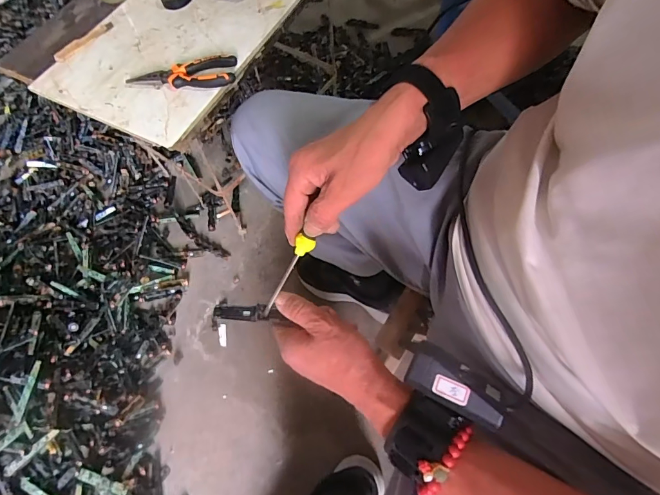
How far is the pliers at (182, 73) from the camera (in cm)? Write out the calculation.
Opposite edges: (126, 83), (237, 61)
Physical size across the view ≈ 16.7 cm
Apparent size = √((237 − 126)² + (83 − 61)²) = 113 px
Focal length ≈ 390 px
Distance = focal length × physical size ÷ apparent size = 390 × 16.7 ÷ 113 = 57.6 cm
